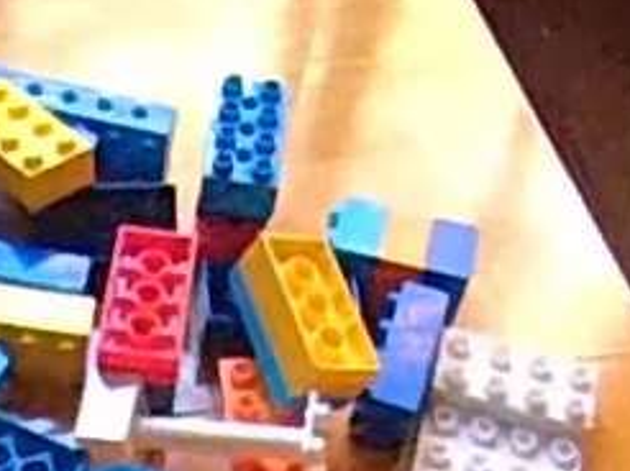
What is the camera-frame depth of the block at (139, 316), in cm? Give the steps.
Opposite edges: (157, 228), (136, 383)
True size across the view ≈ 6.1 cm
Size in pixels = √((157 − 136)² + (383 − 228)²) = 156 px
Focal length ≈ 1490 px
Depth = focal length × true size ÷ size in pixels = 1490 × 6.1 ÷ 156 = 58.3 cm
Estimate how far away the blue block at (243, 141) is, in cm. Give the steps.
Opposite edges: (258, 79), (236, 222)
True size across the view ≈ 6.0 cm
Size in pixels = √((258 − 236)² + (222 − 79)²) = 145 px
Depth = focal length × true size ÷ size in pixels = 1490 × 6.0 ÷ 145 = 61.7 cm
